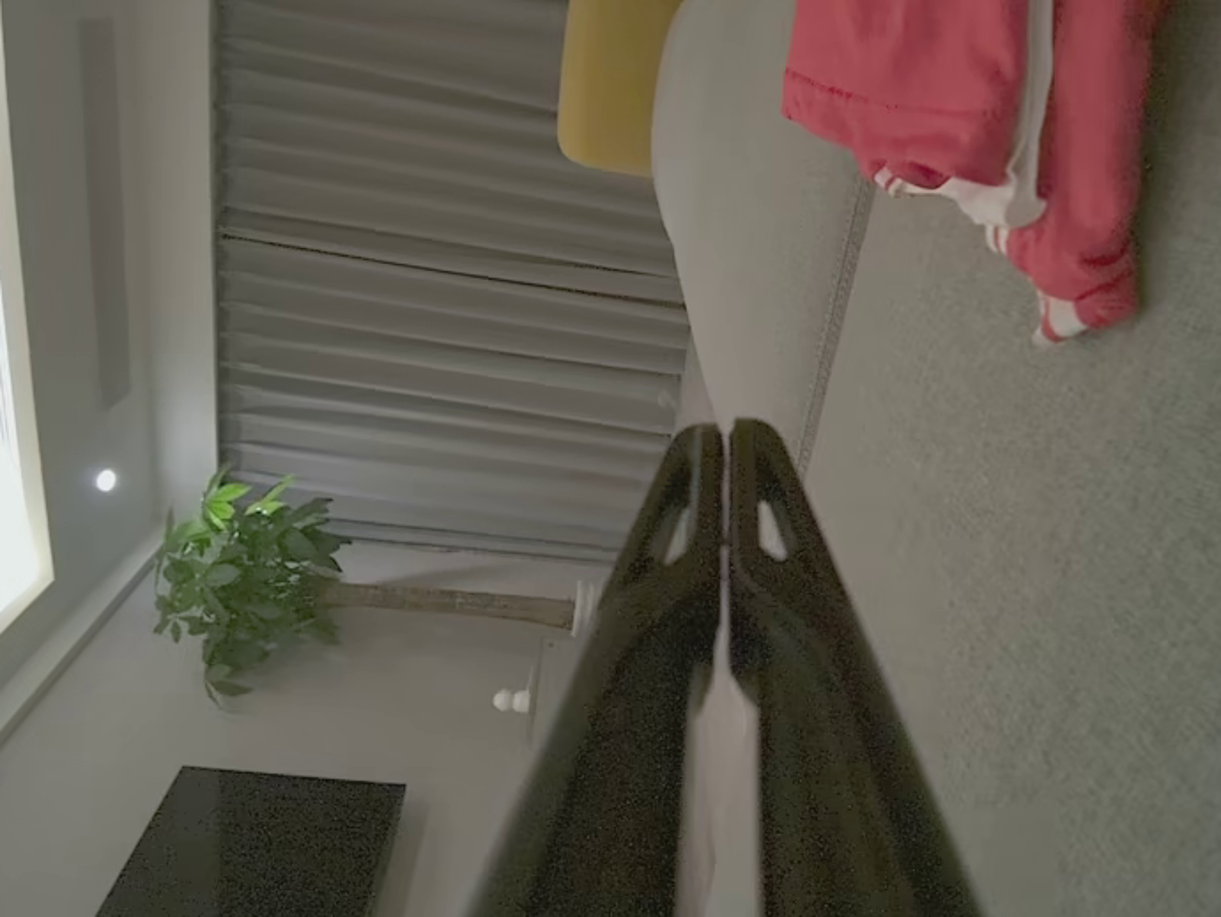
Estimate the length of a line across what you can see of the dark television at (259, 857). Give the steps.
Physical span ≈ 70.5 cm
Edges: (130, 857), (388, 857)
Span in the image = 388 − 130 = 258 px
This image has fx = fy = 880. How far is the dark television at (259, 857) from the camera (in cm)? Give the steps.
Distance = focal length × physical span / span in the image = 880 × 70.5 / 258 = 240.5 cm
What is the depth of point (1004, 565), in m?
0.230
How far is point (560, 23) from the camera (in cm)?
338.6
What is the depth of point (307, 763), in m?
2.888
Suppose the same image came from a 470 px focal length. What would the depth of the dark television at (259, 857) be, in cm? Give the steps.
Distance = focal length × physical span / span in the image = 470 × 70.5 / 258 = 128.4 cm
